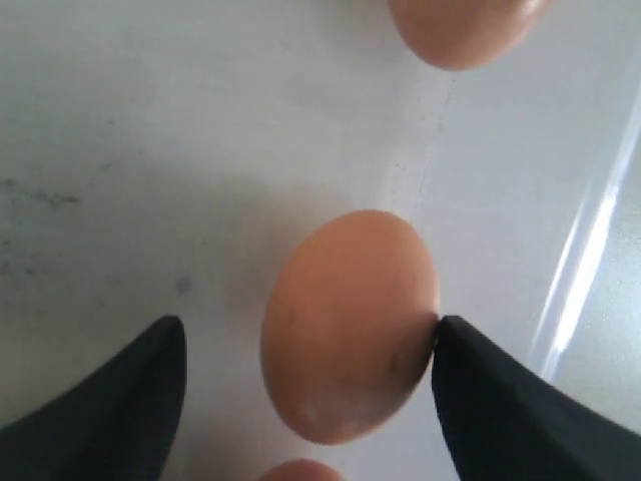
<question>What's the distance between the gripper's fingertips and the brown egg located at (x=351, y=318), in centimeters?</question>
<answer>1.9 cm</answer>
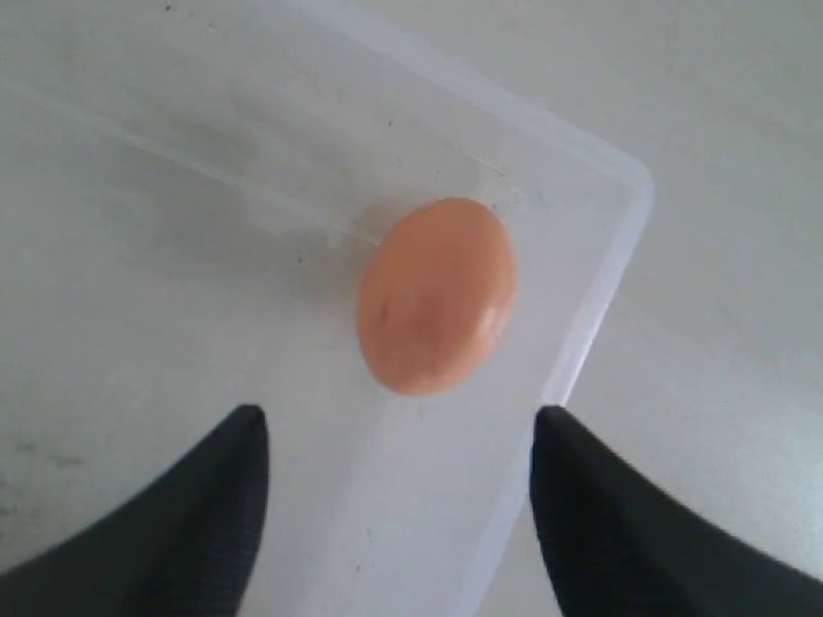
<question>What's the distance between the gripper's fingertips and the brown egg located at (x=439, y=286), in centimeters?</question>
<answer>5.1 cm</answer>
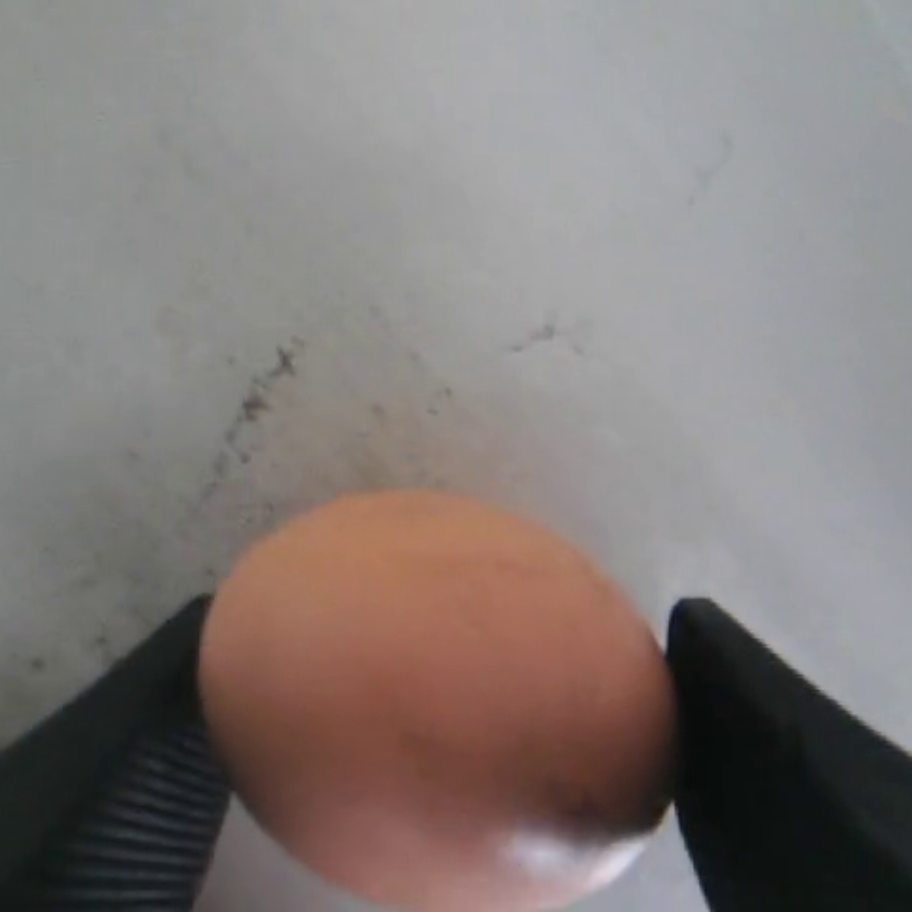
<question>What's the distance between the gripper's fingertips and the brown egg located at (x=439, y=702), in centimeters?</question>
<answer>3.1 cm</answer>
